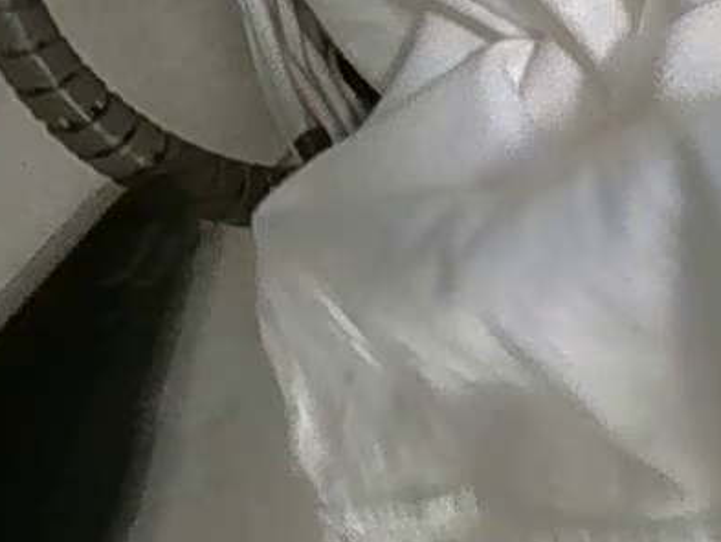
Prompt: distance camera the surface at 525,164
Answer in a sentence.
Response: The surface at 525,164 sits about 16.4 centimeters away.

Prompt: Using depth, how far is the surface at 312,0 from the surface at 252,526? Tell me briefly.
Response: Around 44.1 centimeters, point to point.

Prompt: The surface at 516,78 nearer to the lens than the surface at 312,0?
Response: Yes

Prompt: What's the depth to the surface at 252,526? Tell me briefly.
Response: Estimated at 61.4 centimeters.

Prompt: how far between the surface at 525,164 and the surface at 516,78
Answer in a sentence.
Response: It's about 1.4 centimeters.

